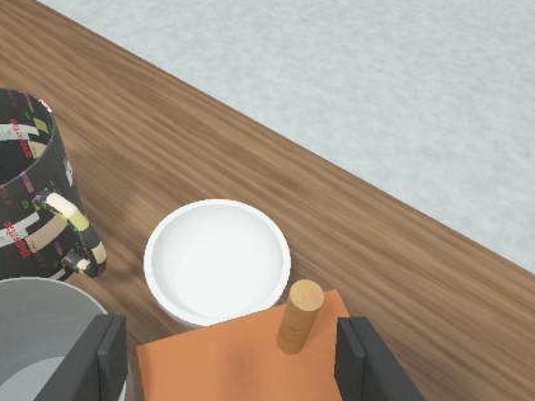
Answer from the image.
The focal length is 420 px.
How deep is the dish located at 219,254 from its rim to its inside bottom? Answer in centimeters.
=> 3 cm
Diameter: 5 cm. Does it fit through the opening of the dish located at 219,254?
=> Yes
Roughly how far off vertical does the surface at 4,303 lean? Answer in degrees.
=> 1 degree
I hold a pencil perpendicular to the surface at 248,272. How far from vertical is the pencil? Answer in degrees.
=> 0 degrees
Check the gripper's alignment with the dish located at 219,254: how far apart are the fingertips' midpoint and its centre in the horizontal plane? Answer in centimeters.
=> 11 cm
